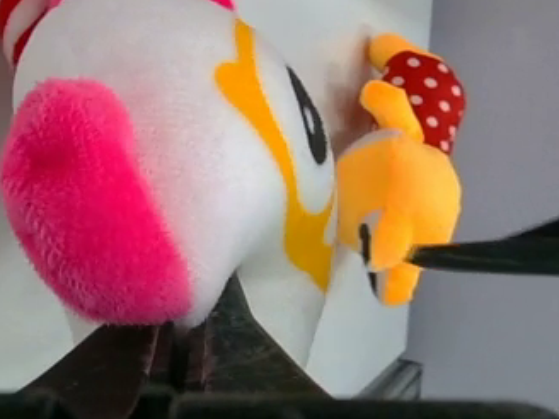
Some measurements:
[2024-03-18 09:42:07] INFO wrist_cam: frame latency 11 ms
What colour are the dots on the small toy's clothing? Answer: White
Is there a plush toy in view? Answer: Yes, there is.
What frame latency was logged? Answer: 11 ms
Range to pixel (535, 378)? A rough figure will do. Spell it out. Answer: seven hundred forty-six millimetres
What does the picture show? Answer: A close-up of a large white and pink plush toy beside a smaller orange plush toy on a white surface, with dark gripper parts in view.
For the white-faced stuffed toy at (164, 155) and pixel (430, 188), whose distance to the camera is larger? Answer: pixel (430, 188)
